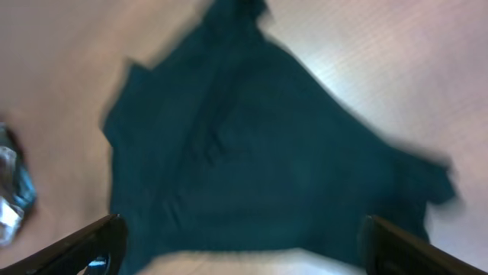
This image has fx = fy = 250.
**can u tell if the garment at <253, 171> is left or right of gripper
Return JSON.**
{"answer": "right"}

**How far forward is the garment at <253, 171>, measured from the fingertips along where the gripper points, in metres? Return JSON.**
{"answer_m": 0.273}

